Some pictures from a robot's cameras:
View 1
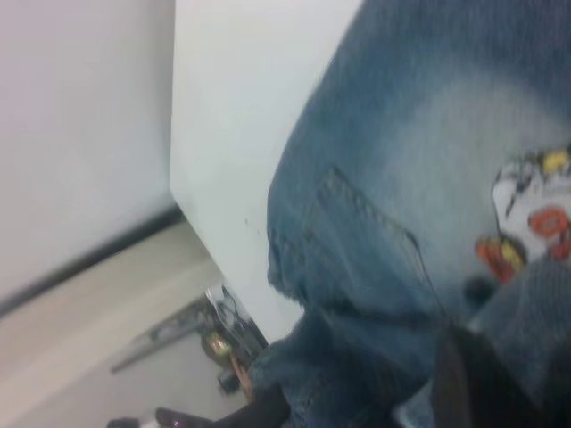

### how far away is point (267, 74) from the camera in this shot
13.7 inches

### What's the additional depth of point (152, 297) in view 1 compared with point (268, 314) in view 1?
9.4 inches

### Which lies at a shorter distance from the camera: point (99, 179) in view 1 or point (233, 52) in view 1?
point (233, 52) in view 1

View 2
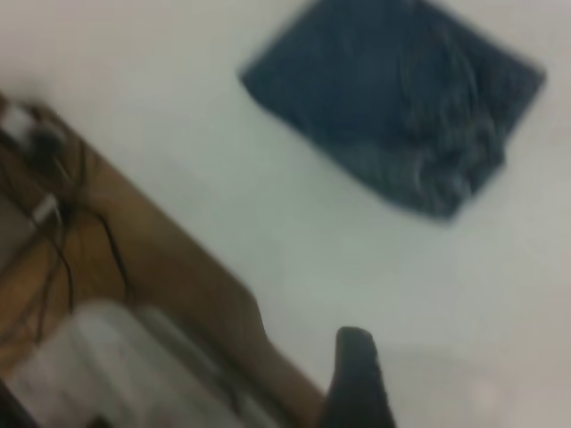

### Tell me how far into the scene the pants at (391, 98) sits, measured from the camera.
20.5 inches

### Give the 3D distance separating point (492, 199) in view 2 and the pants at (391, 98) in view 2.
5.2 inches

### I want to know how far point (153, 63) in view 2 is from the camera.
23.0 inches

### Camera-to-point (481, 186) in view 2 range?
19.5 inches

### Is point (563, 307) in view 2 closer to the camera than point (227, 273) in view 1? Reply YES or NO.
YES

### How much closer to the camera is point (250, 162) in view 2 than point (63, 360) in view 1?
16.6 inches

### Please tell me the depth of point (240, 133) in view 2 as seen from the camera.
21.7 inches

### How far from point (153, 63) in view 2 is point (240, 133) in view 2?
5.1 inches

